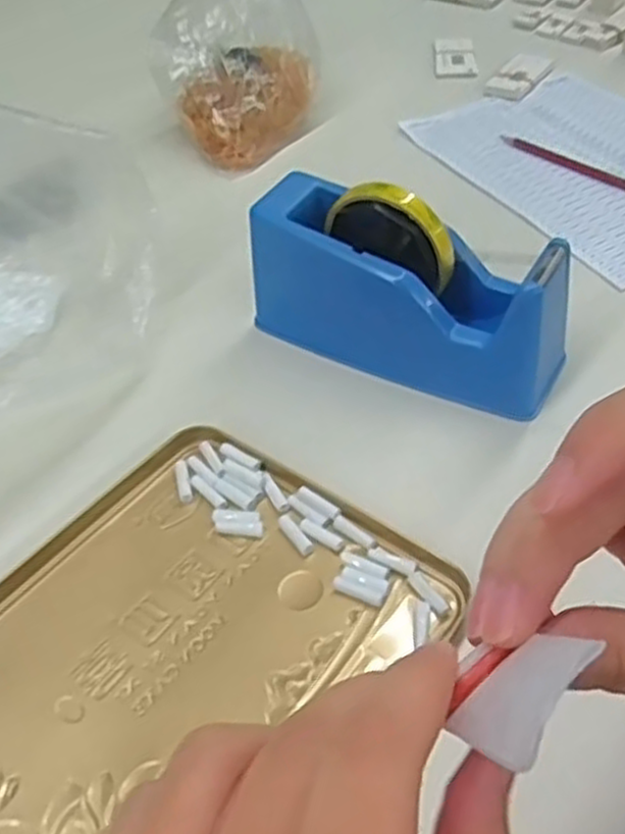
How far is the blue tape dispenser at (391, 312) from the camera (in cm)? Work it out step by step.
Endpoints: (250, 253), (565, 335)
Real size ≈ 20.5 cm
Apparent size = √((565 − 250)² + (335 − 253)²) = 325 px
Focal length ≈ 770 px
Depth = focal length × real size / apparent size = 770 × 20.5 / 325 = 48.6 cm
